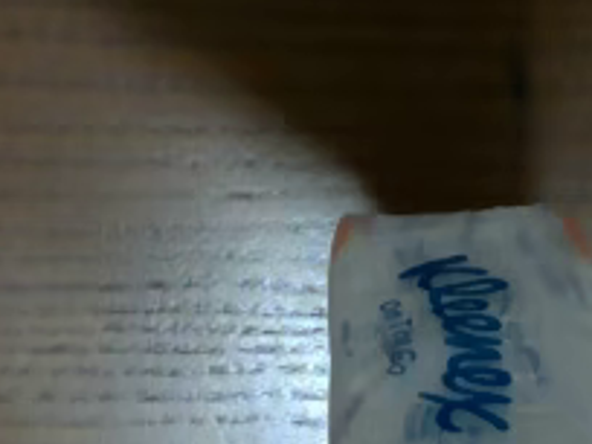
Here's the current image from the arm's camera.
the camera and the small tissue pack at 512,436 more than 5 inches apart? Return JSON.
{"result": false}
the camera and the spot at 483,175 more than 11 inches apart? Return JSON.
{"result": false}
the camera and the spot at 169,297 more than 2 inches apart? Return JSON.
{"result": true}
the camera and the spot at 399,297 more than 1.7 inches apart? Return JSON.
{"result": true}
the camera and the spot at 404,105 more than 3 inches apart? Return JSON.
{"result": true}
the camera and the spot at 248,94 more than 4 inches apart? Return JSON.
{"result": true}
